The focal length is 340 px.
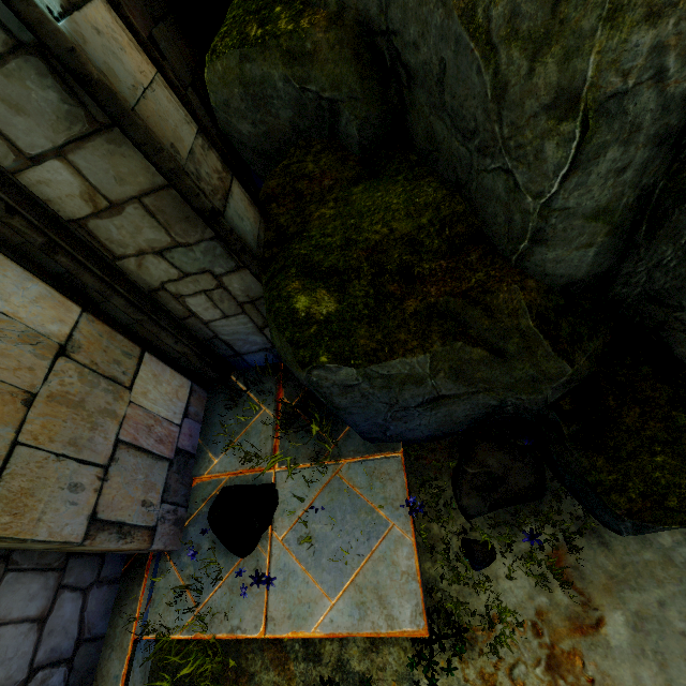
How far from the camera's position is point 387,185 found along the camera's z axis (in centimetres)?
255

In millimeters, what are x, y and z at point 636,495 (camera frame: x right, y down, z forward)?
(1559, 812, 1824)

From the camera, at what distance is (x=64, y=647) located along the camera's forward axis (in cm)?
243

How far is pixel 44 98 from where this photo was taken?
1619 mm

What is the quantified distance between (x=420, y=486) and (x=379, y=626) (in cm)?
96

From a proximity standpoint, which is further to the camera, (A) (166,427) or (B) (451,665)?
(A) (166,427)

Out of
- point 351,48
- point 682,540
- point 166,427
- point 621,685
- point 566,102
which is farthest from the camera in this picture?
point 166,427

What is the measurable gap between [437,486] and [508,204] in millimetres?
2056

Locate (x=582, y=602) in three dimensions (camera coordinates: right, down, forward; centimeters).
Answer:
(152, 165, 218)

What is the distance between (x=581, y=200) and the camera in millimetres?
1597

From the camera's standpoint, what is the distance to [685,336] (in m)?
1.90

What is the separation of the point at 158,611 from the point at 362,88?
446cm

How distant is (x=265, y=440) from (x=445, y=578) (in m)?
1.83

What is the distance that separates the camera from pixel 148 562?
292 centimetres

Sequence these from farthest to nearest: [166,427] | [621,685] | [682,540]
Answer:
[166,427], [682,540], [621,685]

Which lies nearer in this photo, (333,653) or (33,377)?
(33,377)

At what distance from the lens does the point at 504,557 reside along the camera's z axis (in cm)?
239

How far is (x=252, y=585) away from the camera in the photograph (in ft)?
8.54

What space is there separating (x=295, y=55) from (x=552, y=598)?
4.40m

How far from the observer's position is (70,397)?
2.32m

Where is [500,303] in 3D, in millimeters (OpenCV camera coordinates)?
(934, -233, 2041)

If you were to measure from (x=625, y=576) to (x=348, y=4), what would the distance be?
4.33m
